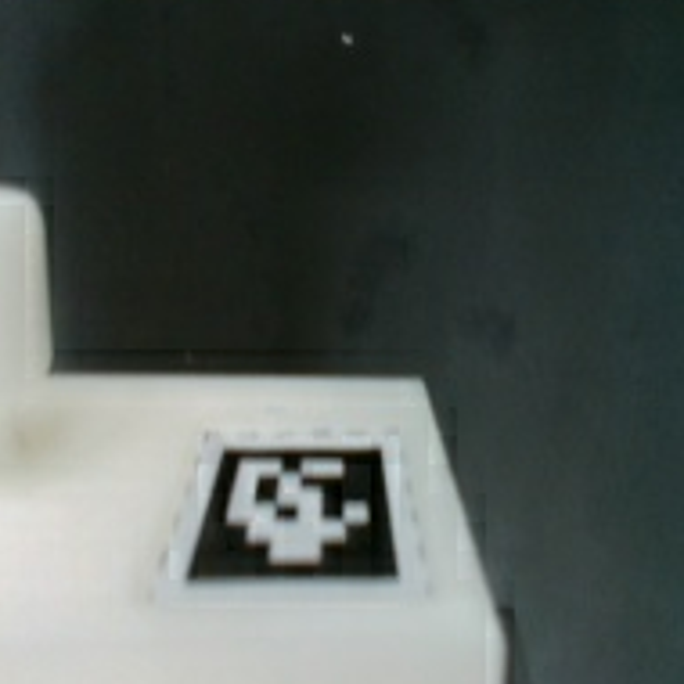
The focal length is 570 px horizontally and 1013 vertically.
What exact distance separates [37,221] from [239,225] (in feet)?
0.149

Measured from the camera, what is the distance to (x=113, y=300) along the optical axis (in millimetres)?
135

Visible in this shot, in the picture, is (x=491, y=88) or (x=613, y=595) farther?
(x=613, y=595)

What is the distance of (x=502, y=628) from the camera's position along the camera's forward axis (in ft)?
0.497

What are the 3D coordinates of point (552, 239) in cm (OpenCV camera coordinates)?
(5.1, -1.4, 13.6)

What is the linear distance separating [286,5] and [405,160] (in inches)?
1.30

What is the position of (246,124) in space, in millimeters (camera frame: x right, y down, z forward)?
(-22, -28, 130)

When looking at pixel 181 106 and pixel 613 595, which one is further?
pixel 613 595

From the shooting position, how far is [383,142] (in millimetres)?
131

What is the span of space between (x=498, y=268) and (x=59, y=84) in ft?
0.339

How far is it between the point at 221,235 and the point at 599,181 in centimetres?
9.0

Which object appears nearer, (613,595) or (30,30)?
(30,30)

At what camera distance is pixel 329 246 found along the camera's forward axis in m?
0.135

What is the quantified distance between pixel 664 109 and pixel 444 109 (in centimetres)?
5.2

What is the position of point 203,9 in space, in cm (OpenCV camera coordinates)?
(-3.0, -4.1, 12.6)

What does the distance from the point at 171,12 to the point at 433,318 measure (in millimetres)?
72

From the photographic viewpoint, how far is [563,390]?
0.142 metres

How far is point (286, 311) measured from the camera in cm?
13.7

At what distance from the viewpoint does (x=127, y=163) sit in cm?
13.0

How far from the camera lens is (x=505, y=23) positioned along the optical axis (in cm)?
12.9

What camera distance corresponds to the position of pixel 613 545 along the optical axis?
5.87 inches
